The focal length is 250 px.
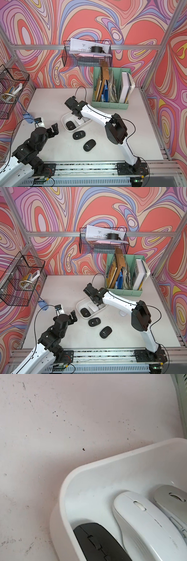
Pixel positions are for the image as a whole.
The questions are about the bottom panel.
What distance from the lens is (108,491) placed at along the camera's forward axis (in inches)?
13.41

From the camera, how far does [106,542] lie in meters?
0.273

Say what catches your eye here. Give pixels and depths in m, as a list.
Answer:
- pale grey mouse [183,513]: 0.337 m
- storage box [126,464]: 0.317 m

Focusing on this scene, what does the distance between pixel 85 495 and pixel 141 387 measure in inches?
11.40

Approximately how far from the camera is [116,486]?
348 mm

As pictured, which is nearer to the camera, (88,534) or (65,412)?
(88,534)

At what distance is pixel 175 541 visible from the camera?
1.008 ft

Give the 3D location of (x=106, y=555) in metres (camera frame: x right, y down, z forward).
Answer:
(0.010, 0.084, 0.260)

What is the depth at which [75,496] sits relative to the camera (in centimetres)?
30.4

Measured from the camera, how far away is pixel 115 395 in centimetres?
46.9

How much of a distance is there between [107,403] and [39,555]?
28.2cm

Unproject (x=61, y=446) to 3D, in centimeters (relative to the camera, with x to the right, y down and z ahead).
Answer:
(-4.6, -2.7, 34.3)

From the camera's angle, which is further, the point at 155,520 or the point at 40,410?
the point at 40,410

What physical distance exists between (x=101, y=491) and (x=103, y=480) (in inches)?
0.83

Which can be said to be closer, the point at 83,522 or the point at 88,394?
the point at 83,522

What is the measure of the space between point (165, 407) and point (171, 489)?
210 mm

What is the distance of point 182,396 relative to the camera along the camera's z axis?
550 mm

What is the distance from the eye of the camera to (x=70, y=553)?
0.720ft
